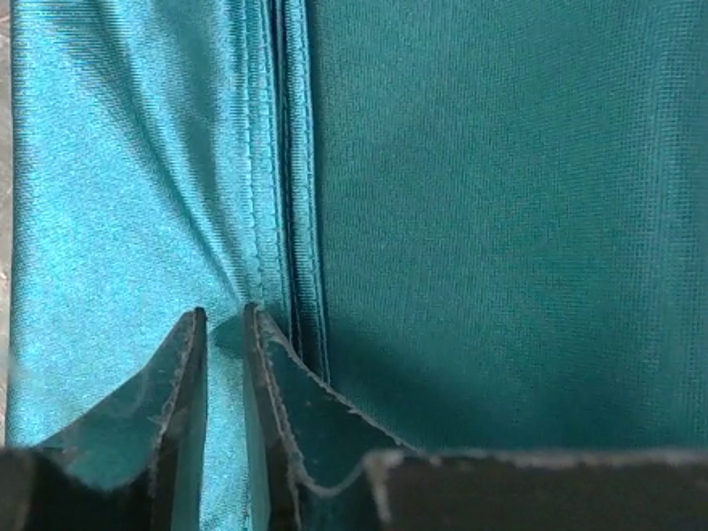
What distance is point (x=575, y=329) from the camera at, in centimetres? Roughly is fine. 14 cm
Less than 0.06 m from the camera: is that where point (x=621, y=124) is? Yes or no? no
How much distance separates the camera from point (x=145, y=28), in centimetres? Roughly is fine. 16 cm
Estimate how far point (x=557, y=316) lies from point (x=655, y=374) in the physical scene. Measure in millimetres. 18 mm
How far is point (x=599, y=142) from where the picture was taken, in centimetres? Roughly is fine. 13 cm
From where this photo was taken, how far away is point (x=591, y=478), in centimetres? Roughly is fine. 4 cm
